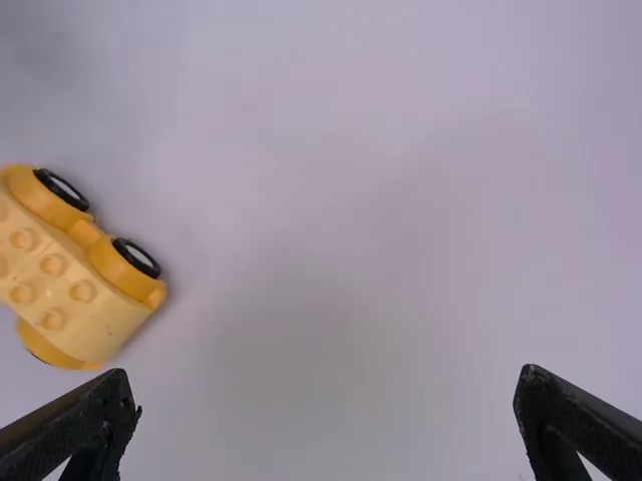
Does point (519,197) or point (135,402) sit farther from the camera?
Point (519,197)
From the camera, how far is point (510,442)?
Approx. 22.2 centimetres
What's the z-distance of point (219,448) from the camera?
Approx. 20.3 centimetres
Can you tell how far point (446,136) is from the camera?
Approx. 22.5 centimetres
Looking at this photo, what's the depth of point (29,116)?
Approx. 19.8 centimetres
